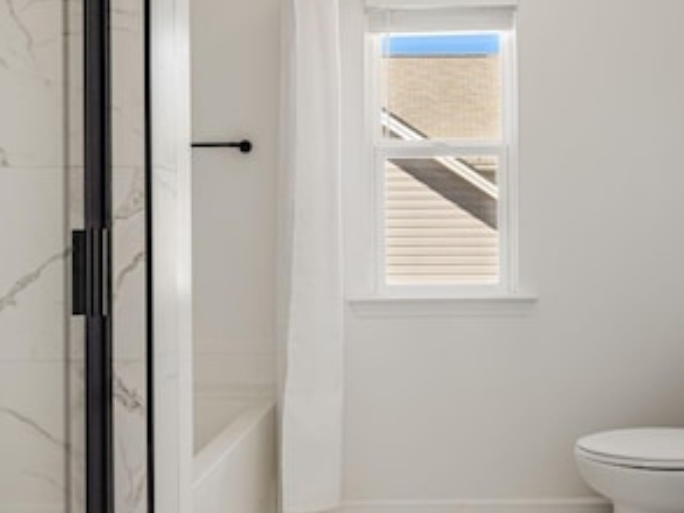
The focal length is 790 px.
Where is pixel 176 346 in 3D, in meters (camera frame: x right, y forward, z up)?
(-0.24, 1.24, -0.14)

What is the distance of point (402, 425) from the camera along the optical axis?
3.00 m

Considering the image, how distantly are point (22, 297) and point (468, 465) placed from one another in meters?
2.25

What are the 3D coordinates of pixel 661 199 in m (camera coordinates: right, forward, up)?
(1.21, 2.86, 0.22)

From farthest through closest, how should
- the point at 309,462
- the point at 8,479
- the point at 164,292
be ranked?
the point at 309,462 > the point at 164,292 > the point at 8,479

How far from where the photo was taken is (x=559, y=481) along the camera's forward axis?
2.91m

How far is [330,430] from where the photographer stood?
2.75m

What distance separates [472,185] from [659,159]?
28.1 inches

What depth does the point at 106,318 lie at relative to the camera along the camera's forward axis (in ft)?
3.75

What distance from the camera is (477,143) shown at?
9.83ft

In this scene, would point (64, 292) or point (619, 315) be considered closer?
point (64, 292)

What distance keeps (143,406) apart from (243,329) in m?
1.90

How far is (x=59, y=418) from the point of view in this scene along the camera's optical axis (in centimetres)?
109

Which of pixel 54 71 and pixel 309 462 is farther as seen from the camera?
pixel 309 462

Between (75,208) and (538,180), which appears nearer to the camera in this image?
(75,208)

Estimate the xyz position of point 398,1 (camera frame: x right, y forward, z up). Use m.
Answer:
(0.22, 2.95, 0.96)

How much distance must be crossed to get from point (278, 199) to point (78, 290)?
6.01ft

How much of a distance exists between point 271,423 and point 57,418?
191 cm

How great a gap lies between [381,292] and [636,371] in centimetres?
101

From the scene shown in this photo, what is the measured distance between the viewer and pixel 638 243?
2.87 metres

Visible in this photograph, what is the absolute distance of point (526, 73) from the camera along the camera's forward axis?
2914 millimetres

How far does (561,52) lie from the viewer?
2.89 metres

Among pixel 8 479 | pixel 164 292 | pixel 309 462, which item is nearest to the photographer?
pixel 8 479
